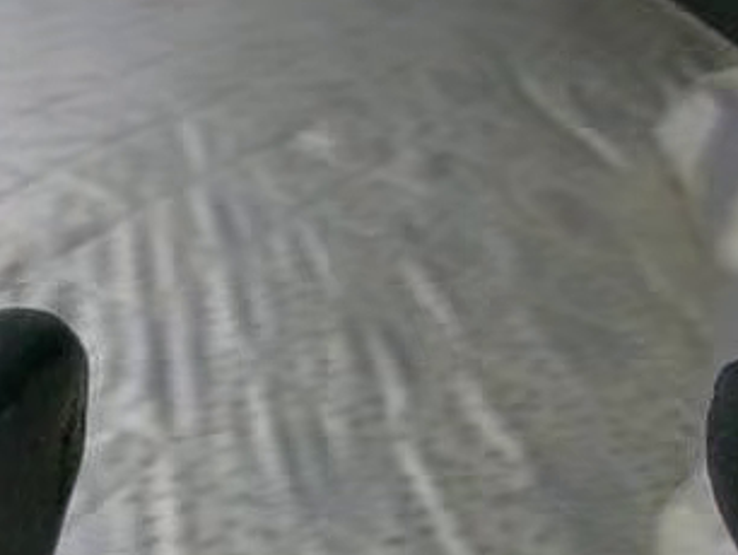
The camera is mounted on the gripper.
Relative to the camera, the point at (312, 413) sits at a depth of 23.5 inches.
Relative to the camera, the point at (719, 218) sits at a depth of 28.2 inches.
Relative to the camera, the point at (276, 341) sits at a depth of 25.6 inches.
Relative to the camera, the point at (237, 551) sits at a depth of 19.8 inches.
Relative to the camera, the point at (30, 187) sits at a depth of 30.5 inches.
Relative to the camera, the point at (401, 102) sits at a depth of 38.7 inches.
